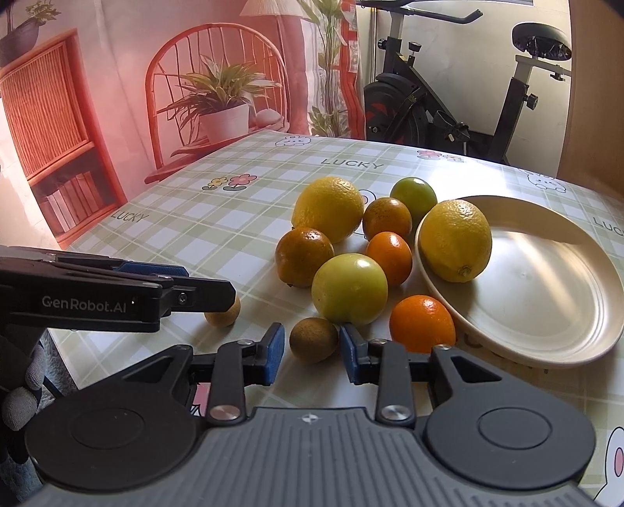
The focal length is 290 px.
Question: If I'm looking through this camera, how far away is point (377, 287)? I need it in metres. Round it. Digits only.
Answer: 0.16

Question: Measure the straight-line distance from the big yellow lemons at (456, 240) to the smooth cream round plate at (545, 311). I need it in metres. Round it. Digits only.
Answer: 0.09

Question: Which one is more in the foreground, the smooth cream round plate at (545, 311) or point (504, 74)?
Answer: smooth cream round plate at (545, 311)

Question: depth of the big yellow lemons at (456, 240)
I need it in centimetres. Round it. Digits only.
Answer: 17

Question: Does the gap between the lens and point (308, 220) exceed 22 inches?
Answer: No

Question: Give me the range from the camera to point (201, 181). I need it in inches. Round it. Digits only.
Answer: 16

